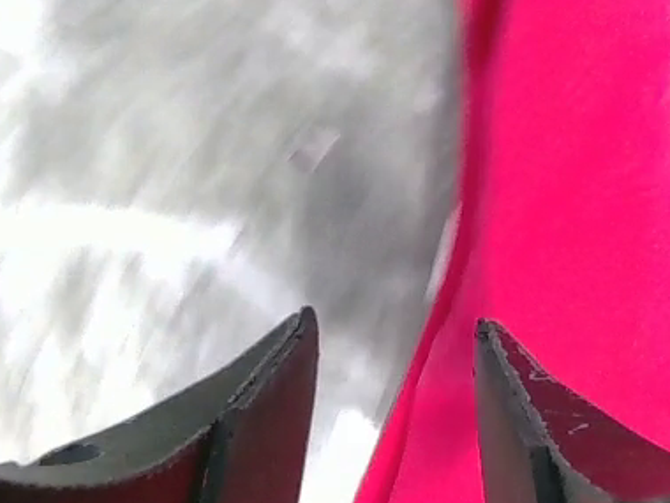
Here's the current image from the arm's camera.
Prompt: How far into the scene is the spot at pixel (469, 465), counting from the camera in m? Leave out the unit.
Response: 0.184

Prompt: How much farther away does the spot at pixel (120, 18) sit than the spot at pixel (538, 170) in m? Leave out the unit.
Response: 0.031

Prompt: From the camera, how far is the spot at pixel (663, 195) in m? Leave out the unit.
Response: 0.176

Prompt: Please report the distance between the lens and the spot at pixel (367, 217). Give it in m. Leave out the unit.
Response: 0.202

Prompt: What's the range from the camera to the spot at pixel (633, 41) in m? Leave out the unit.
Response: 0.171

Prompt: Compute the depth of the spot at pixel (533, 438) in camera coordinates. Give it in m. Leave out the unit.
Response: 0.081

